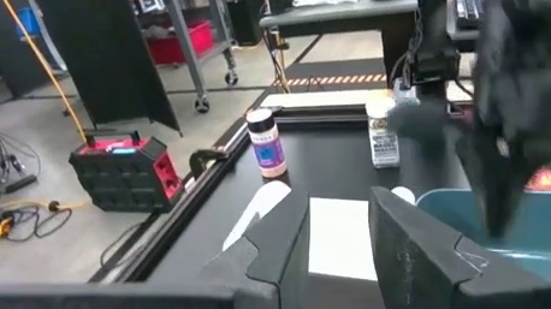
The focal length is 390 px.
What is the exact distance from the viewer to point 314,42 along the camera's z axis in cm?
409.2

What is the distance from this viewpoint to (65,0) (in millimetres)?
2935

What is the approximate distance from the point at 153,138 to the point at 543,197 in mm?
1922

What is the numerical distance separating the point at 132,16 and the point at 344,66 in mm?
1724

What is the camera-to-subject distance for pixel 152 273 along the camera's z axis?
559 mm

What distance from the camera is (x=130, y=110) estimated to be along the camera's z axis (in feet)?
10.723

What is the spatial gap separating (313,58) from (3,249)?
108.88 inches

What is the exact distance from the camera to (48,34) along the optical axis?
10.667 feet

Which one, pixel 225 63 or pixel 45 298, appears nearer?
pixel 45 298

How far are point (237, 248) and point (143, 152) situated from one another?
2.017 m

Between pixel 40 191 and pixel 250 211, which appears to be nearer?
pixel 250 211

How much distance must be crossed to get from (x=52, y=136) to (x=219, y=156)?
11.170 ft

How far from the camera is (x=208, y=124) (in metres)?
3.040

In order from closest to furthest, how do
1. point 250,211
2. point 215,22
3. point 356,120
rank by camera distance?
1. point 250,211
2. point 356,120
3. point 215,22

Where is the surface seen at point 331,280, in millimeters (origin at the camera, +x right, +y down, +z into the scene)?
(54, 120, 374)

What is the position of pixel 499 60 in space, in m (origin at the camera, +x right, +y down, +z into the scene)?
(0.172, -0.072, 0.281)

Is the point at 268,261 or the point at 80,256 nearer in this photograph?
the point at 268,261

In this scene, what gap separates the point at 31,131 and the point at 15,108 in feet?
3.389

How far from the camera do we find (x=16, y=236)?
7.744 feet

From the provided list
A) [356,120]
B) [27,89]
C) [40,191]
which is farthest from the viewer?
[27,89]

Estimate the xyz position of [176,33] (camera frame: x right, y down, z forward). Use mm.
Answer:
(-755, -935, 3001)

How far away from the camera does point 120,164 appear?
2.065m

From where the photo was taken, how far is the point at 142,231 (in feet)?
6.884
